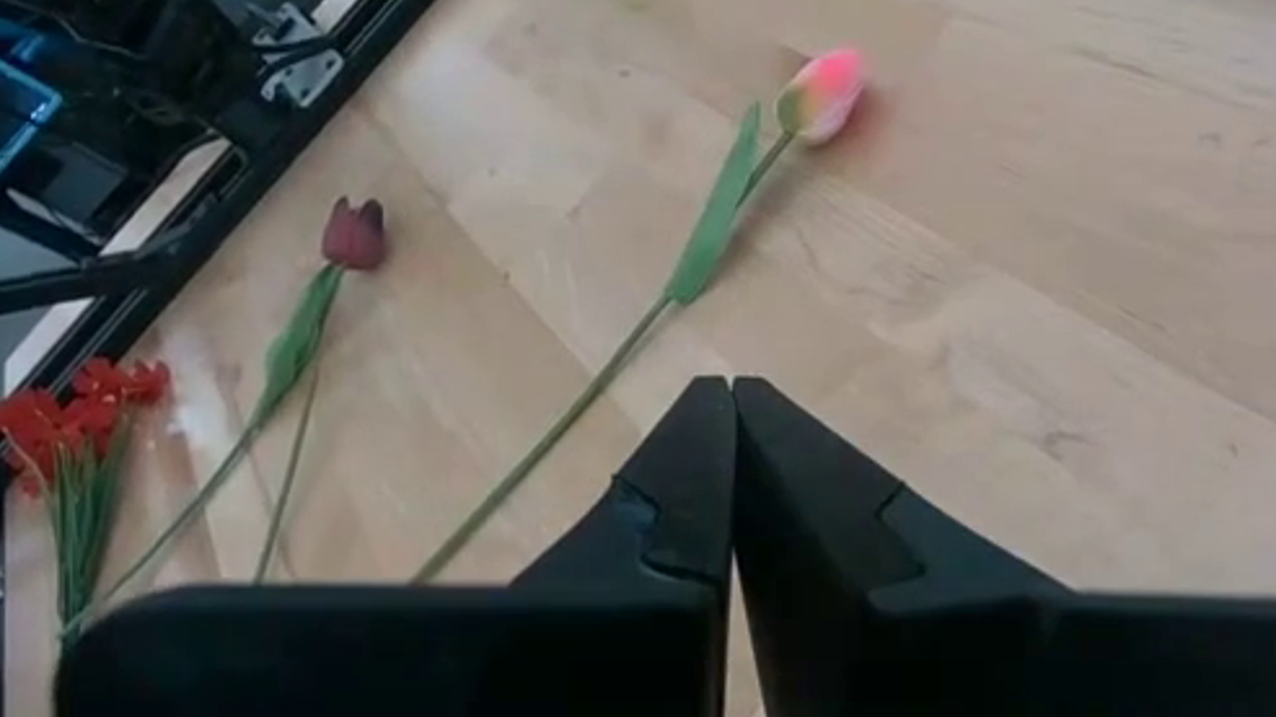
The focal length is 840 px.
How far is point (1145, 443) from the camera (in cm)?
26.1
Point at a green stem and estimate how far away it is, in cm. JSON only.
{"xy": [506, 487], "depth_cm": 39.1}
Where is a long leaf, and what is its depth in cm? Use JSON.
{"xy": [713, 231], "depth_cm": 39.3}
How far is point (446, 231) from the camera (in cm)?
51.5
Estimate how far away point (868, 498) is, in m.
0.07
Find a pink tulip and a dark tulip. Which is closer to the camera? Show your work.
Pink tulip: at (826, 86), depth ≈ 36.6 cm
Dark tulip: at (355, 234), depth ≈ 52.3 cm
Compare the depths: 36.6 < 52.3
Answer: pink tulip
